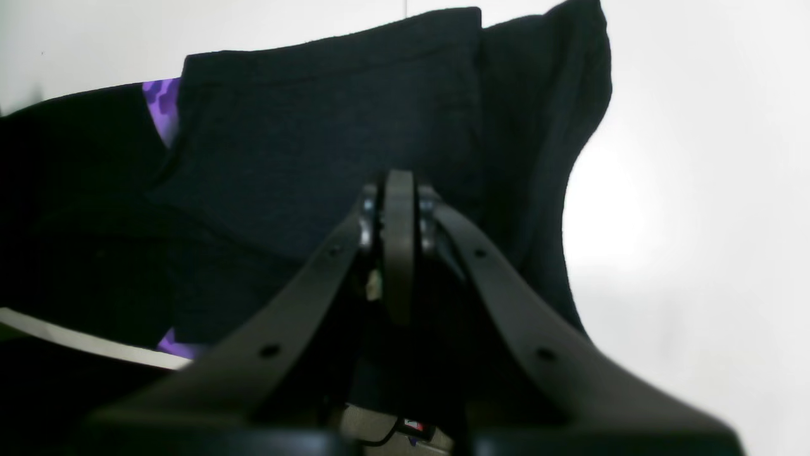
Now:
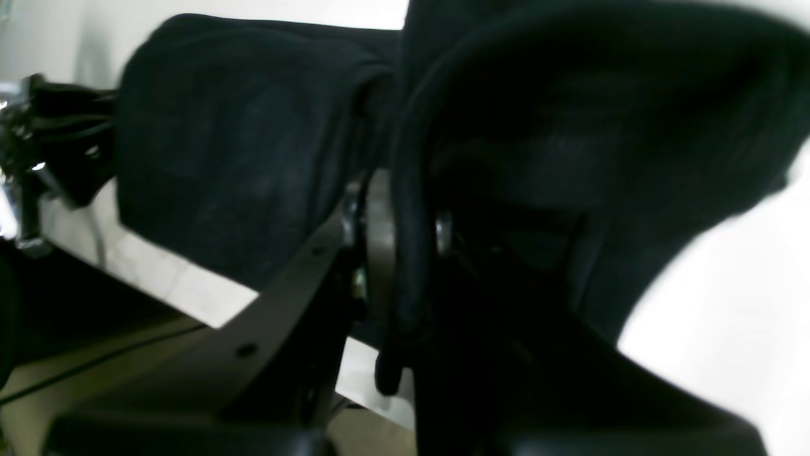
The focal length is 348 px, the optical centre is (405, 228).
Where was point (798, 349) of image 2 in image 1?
[633, 186]
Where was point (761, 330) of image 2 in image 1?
[597, 179]
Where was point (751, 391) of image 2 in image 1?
[610, 240]
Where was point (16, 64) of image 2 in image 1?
out of view
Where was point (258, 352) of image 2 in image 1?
on the gripper
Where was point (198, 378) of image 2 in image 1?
on the gripper
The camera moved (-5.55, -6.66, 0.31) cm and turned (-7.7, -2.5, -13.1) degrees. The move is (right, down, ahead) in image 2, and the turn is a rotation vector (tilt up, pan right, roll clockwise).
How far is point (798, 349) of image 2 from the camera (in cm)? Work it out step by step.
Match in image 1: (633, 186)
Lens distortion: too large to triangulate
Depth by eye ≈ 14.5 cm
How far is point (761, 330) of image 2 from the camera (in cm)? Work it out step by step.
Match in image 1: (597, 179)
Lens distortion: small
With the camera's turn undone = (597, 179) rotated by (7.7, 2.5, 13.1) degrees = (633, 178)
Shift in y = 178 - 330 = -152 px
Pixels from centre = 178 - 228 = -50 px
Depth = (focal length · move down - pixels from centre · move ahead) / shift = (348 · (-6.66) - (-50) · 0.31) / (-152) = (-2317.68 - (-15.5)) / (-152) = -2302.18 / (-152) = 15.1 cm
